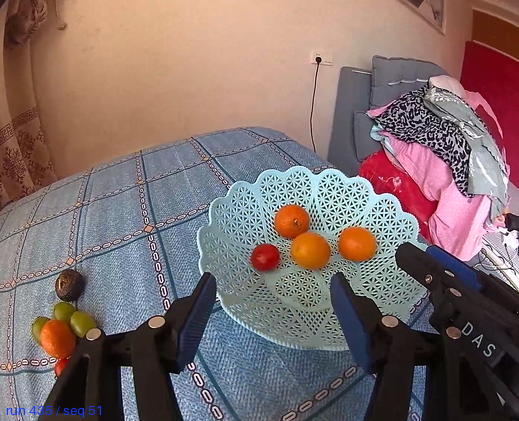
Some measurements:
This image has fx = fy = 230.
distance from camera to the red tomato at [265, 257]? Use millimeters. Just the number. 216
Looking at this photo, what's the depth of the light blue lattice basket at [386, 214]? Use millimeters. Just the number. 233
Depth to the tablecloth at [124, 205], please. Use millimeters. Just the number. 306
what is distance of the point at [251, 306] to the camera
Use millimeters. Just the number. 166
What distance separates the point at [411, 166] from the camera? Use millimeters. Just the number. 1056
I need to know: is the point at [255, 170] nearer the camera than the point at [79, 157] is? Yes.
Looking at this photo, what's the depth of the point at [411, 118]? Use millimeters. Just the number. 1096
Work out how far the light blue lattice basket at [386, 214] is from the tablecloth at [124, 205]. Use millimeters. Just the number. 357
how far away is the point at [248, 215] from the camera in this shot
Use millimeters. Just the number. 259
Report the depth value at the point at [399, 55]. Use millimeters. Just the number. 1302
